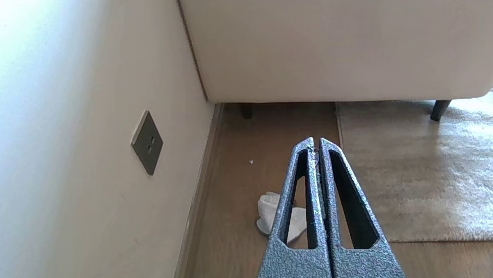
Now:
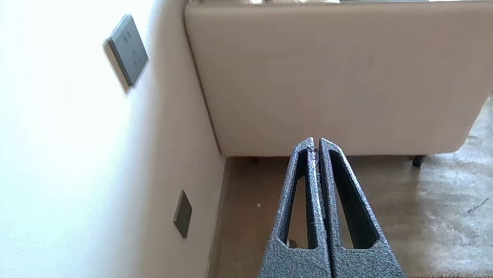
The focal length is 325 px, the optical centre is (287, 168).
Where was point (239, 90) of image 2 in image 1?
[226, 3]
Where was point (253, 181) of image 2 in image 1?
[246, 137]
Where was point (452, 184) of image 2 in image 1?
[478, 139]
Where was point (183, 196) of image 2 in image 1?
[148, 118]
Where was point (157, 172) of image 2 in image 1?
[101, 58]
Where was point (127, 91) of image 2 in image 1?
out of view
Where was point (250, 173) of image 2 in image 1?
[243, 128]
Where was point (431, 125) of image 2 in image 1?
[458, 56]
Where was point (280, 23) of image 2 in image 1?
out of view
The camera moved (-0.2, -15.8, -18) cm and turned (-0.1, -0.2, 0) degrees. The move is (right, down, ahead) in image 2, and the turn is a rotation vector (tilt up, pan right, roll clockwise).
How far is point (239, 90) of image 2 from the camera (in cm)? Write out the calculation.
In image 1: (226, 3)
Lens distortion: small
With the camera's turn undone = (226, 3) rotated by (0.1, 0.2, 0) degrees = (227, 2)
Shift in y = 2 - 90 = -88 px
Pixels from centre = 2 - 168 = -166 px
Depth = (focal length * move down - pixels from centre * move ahead) / shift = (325 * (-15.8) - (-166) * (-18)) / (-88) = (-5135 - 2988) / (-88) = -8123 / (-88) = 92.3 cm
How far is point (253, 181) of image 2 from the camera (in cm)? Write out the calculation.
In image 1: (246, 137)
Lens distortion: small
With the camera's turn undone = (246, 137) rotated by (0.1, 0.2, 0) degrees = (247, 136)
Shift in y = 136 - 181 = -45 px
Pixels from centre = 136 - 168 = -32 px
Depth = (focal length * move down - pixels from centre * move ahead) / shift = (325 * (-15.8) - (-32) * (-18)) / (-45) = (-5135 - 576) / (-45) = -5711 / (-45) = 126.9 cm
